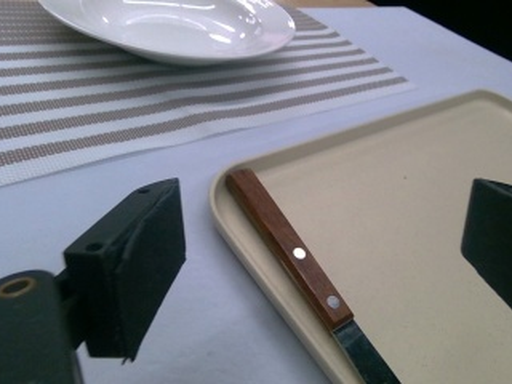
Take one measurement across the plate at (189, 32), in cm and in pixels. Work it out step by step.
Actual size ≈ 17.1 cm
Opposite edges: (82, 32), (293, 32)
Size in pixels = 293 − 82 = 211 px
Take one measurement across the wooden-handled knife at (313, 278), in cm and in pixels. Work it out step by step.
Actual size ≈ 1.3 cm
Opposite edges: (299, 288), (323, 272)
Size in pixels = √((323 − 299)² + (288 − 272)²) = 29 px
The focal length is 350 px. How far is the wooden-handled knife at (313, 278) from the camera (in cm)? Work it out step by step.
Distance from the camera = focal length × actual size / size in pixels = 350 × 1.3 / 29 = 15.7 cm
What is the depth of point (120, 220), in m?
0.074
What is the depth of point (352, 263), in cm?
18.6
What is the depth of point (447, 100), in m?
0.352
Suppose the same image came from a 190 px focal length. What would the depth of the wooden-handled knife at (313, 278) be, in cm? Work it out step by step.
Distance from the camera = focal length × actual size / size in pixels = 190 × 1.3 / 29 = 8.5 cm
